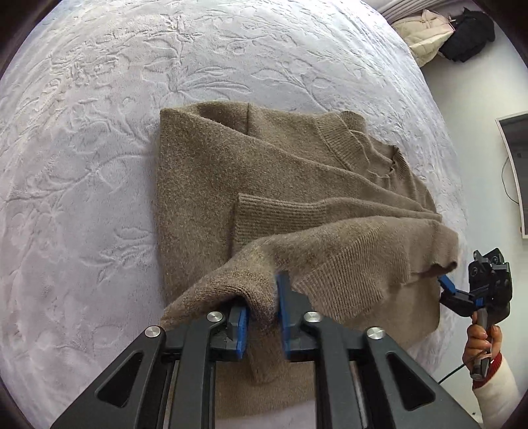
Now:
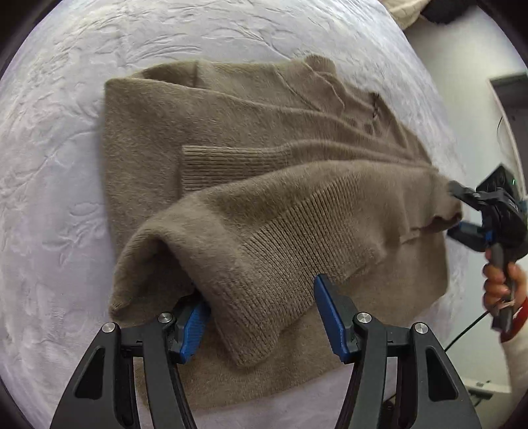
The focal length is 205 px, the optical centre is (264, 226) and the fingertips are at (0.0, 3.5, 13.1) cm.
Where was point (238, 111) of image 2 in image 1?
[284, 164]
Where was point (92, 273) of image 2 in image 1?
[133, 294]
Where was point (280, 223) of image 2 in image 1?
[319, 274]
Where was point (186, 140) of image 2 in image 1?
[240, 187]
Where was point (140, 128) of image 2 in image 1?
[198, 167]
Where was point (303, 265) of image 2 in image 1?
[329, 308]
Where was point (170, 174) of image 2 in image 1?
[223, 216]
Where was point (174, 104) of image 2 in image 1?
[231, 150]
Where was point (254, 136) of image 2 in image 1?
[296, 189]
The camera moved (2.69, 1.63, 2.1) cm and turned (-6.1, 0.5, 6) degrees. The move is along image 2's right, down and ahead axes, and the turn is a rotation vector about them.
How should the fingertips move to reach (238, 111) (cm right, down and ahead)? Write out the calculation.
Match in image 1: (284, 164)
Lens distortion: too large to triangulate
Depth by eye ≈ 15.5 cm
Right of the camera ≈ -2.3 cm
Down from the camera ≈ -9.9 cm
Offset = (right, down, depth) - fingertips = (-2.3, -9.9, 15.5) - (0.0, 3.5, 13.1) = (-2.3, -13.4, 2.4) cm
Would closing now pinch that exact spot? no
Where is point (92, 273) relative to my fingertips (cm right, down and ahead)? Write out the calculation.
Match in image 1: (133, 294)
Lens distortion: too large to triangulate
Depth by eye ≈ 12.3 cm
Right of the camera ≈ -14.5 cm
Down from the camera ≈ 4.0 cm
Offset = (right, down, depth) - fingertips = (-14.5, 4.0, 12.3) - (0.0, 3.5, 13.1) = (-14.5, 0.5, -0.8) cm
Would closing now pinch that exact spot? no
